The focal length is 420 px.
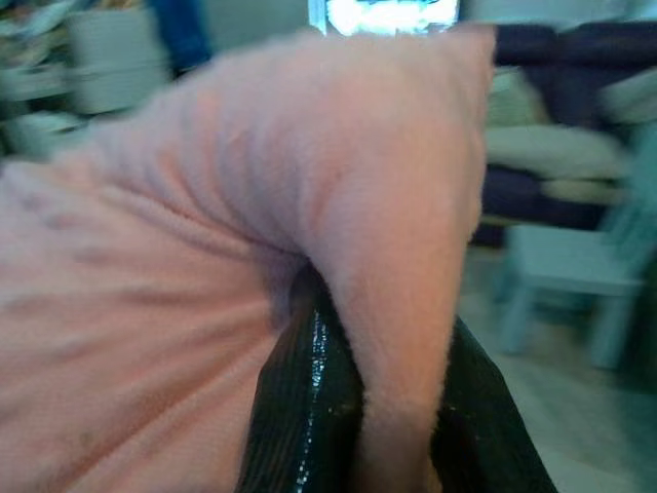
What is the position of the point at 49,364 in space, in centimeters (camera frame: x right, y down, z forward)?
(-6.3, 2.7, 9.4)

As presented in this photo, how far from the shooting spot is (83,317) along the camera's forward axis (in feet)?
0.333

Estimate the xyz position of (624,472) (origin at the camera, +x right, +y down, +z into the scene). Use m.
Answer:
(0.606, 0.472, 0.862)

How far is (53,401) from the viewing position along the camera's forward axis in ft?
0.294

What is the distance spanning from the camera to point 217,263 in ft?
0.352

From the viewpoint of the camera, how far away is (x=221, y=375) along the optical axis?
0.097m

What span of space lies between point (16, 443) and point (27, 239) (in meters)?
0.056

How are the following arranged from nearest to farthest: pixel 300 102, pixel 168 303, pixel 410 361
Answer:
1. pixel 410 361
2. pixel 300 102
3. pixel 168 303

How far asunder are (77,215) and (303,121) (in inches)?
3.11

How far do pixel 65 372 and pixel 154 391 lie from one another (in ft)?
0.070

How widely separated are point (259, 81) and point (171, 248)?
0.048 meters

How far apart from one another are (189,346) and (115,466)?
0.090ft

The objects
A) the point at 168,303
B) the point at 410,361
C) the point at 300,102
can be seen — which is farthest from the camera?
the point at 168,303

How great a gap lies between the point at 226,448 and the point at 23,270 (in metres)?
0.074

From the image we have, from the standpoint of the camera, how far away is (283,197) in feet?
0.282

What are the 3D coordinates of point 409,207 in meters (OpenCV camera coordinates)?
(0.012, -0.005, 0.063)

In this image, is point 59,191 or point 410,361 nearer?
point 410,361

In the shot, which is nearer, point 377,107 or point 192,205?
point 377,107

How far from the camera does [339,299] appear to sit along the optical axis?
0.065 metres

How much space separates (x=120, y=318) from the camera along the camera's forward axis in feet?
0.334

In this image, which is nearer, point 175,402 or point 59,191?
point 175,402

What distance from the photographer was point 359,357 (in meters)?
0.062

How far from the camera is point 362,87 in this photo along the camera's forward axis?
80mm
